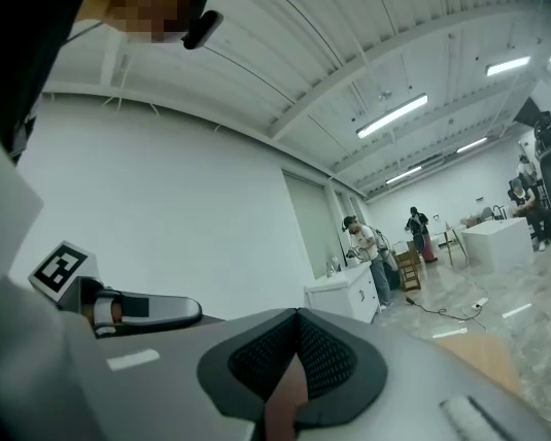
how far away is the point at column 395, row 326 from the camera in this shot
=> 1.18m
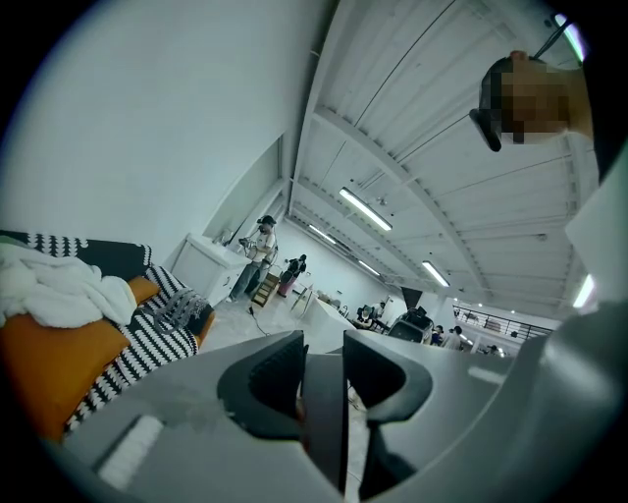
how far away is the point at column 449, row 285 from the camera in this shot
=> 2.80m
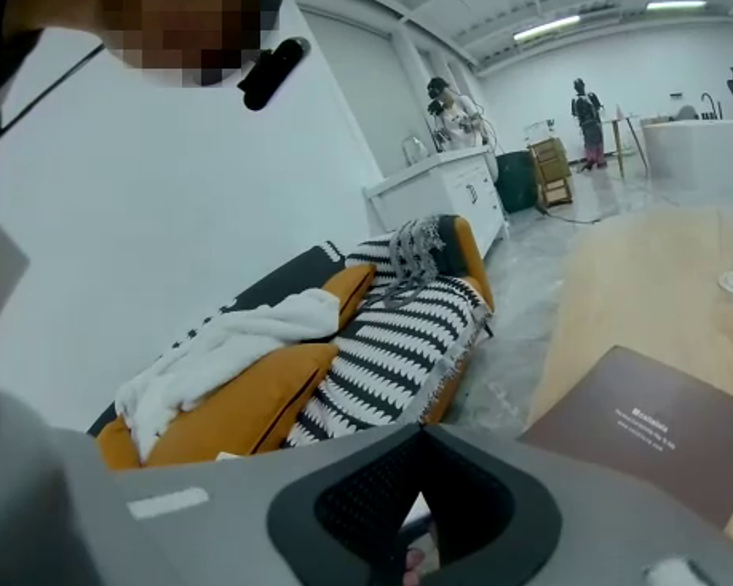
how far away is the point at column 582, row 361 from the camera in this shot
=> 0.18m
